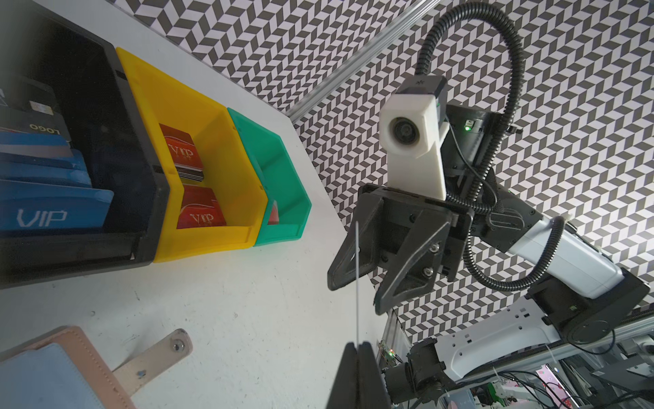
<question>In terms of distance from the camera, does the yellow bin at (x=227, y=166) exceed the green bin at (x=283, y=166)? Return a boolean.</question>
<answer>False</answer>
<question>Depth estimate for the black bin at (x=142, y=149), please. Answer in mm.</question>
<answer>189</answer>
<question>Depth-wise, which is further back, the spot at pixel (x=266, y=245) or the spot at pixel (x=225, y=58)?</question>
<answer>spot at pixel (x=225, y=58)</answer>
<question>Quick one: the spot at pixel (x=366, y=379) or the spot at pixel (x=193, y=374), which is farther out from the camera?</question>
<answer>spot at pixel (x=193, y=374)</answer>
